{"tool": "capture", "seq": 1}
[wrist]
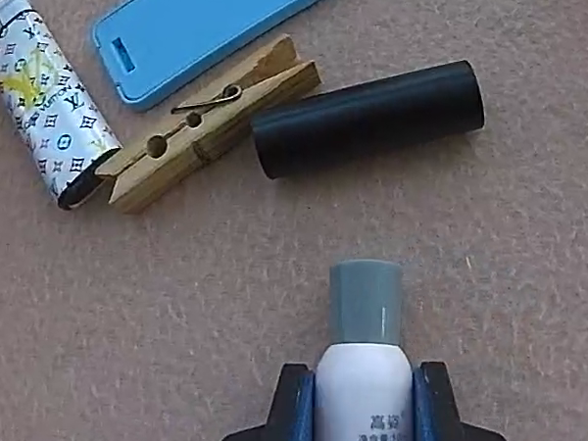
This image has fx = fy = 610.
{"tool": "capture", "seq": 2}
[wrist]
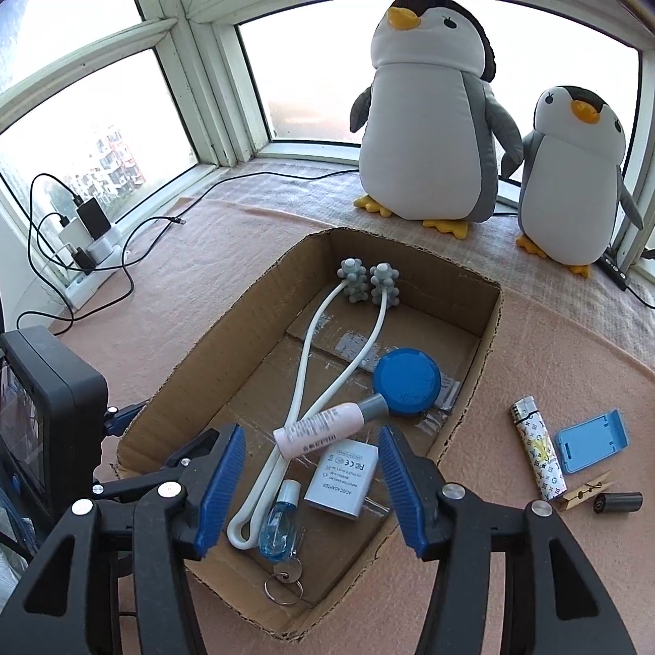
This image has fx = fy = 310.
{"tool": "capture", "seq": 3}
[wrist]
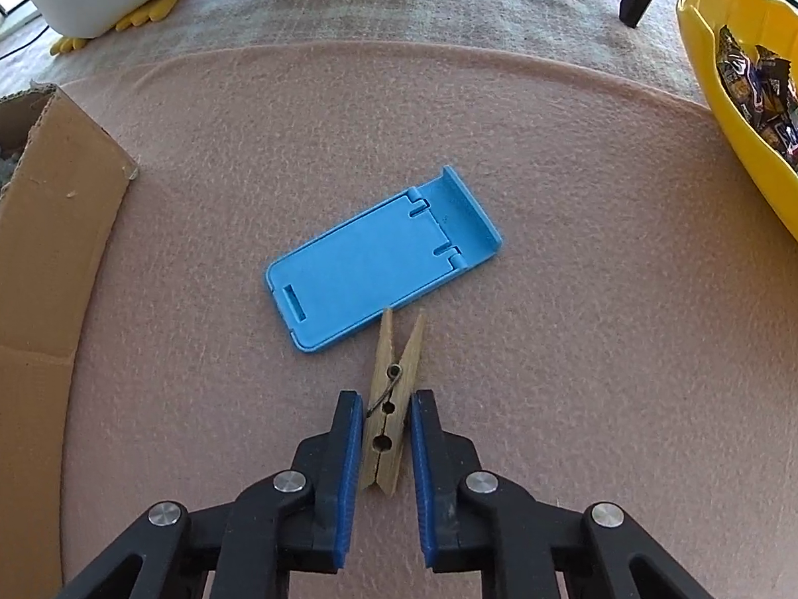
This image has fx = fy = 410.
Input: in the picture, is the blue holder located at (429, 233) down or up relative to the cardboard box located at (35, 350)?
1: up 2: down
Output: 1
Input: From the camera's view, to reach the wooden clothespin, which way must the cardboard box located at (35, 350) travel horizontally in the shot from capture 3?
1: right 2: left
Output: 1
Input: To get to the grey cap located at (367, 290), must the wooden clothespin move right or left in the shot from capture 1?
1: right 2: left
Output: 1
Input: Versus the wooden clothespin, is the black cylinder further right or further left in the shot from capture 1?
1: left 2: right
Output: 2
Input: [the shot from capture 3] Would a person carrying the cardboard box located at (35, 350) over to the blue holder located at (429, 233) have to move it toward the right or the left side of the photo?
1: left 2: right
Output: 2
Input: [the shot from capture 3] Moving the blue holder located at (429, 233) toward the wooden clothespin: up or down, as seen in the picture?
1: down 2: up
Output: 1
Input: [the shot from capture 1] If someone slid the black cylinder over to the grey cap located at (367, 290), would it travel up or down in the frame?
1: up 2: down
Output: 2
